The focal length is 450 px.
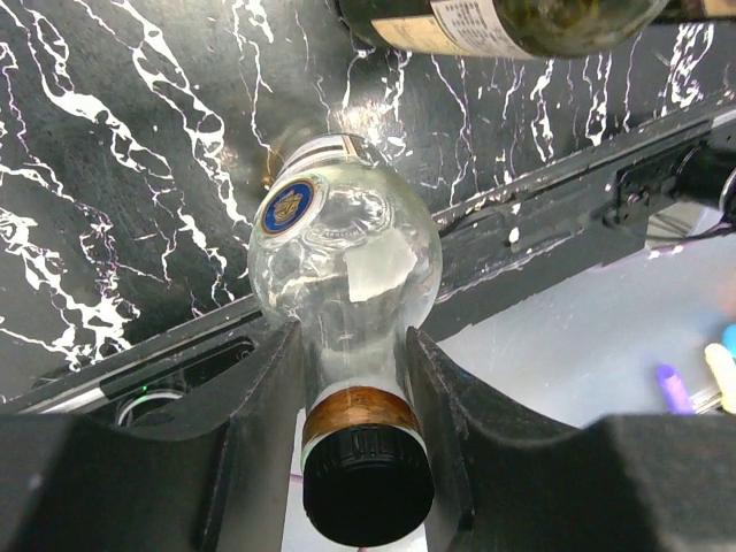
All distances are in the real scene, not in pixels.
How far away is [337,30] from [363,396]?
285mm

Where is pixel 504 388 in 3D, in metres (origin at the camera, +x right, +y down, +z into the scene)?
(0.183, 0.137, 0.567)

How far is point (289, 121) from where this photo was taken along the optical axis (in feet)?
1.08

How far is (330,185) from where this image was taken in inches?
6.90

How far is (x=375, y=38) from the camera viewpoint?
0.29 metres

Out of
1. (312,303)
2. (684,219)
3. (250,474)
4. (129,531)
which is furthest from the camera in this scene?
(684,219)

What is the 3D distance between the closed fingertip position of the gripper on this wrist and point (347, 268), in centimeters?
2.3

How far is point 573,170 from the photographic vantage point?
0.45m

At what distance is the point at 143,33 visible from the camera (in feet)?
0.90

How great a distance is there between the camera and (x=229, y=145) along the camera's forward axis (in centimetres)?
32.3

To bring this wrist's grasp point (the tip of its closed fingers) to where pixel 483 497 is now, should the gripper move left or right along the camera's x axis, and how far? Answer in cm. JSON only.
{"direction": "right", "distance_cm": 1.8}

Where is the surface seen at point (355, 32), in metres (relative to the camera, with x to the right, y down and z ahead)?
(-0.002, -0.171, 0.310)

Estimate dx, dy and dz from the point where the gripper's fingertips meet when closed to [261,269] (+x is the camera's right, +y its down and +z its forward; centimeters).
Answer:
(-3.6, -2.2, 2.3)

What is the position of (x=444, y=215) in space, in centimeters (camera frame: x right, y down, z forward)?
(7.8, -5.9, 41.6)

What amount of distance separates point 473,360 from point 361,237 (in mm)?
398

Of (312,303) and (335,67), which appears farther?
(335,67)

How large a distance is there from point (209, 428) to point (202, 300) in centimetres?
32.5

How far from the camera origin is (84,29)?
26.4 centimetres

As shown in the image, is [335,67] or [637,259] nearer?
[335,67]

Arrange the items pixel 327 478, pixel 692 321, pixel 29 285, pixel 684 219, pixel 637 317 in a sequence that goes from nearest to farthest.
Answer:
pixel 327 478 < pixel 29 285 < pixel 684 219 < pixel 637 317 < pixel 692 321

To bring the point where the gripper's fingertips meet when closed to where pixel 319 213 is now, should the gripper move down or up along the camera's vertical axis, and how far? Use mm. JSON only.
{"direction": "up", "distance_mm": 43}

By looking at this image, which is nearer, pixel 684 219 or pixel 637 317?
pixel 684 219

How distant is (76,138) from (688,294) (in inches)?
28.89

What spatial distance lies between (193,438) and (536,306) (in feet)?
1.71

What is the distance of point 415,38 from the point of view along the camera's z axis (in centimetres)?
24.1

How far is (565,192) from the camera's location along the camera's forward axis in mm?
461

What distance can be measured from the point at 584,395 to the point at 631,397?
0.378 ft
